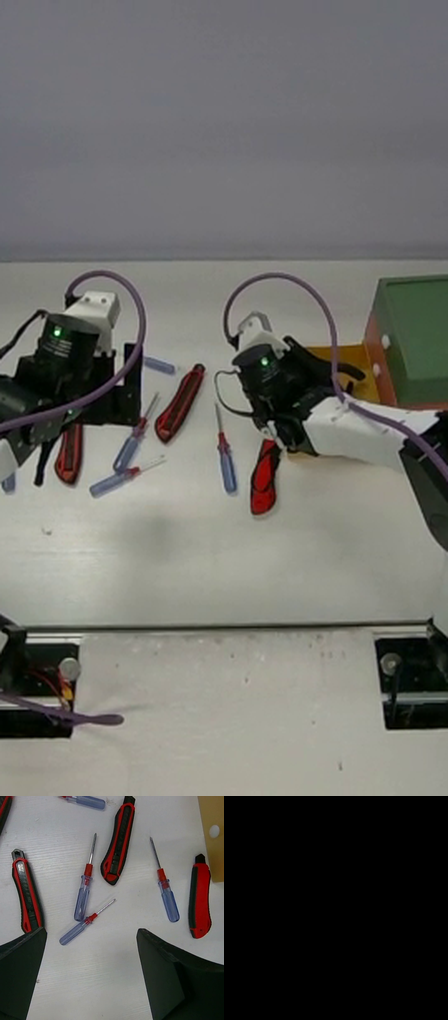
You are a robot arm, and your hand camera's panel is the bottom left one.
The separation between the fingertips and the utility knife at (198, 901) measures 27.2 centimetres.
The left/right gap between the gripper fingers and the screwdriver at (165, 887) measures 12.8 centimetres right.
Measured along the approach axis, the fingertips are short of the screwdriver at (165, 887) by 16.4 centimetres.
